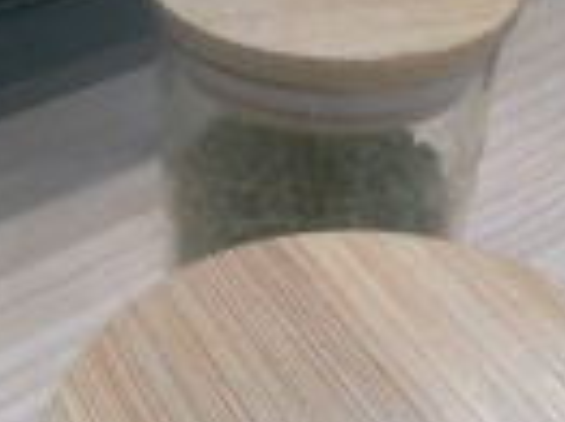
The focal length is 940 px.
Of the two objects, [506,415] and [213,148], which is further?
[213,148]

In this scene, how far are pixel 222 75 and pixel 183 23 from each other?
0.010 m

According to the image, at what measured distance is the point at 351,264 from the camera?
10.9 cm

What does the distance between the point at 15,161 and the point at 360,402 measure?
0.196m

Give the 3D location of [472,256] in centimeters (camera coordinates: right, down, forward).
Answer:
(2.2, 0.5, 11.1)

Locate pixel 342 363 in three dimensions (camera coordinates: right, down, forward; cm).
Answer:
(0.6, 1.6, 9.7)

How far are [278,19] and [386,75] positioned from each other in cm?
2.1

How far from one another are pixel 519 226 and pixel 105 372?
0.177 m

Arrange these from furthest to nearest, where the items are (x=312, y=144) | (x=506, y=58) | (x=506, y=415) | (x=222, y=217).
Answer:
(x=506, y=58) → (x=222, y=217) → (x=312, y=144) → (x=506, y=415)

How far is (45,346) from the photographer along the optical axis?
21.2 cm

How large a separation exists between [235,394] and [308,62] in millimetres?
68

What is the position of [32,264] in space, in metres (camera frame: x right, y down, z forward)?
(-0.063, 0.014, 0.233)

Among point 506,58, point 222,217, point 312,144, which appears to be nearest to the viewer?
point 312,144

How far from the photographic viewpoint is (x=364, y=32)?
15.3cm

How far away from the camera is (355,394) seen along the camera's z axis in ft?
0.308

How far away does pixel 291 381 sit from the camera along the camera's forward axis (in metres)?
0.095

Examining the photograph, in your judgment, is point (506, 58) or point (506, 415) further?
point (506, 58)

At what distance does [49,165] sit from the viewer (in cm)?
26.6

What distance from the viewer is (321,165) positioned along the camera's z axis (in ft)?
0.531

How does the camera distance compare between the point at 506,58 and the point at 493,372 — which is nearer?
the point at 493,372

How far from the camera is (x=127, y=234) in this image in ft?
0.799

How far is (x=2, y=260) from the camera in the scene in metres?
0.234

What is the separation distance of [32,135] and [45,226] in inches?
1.68
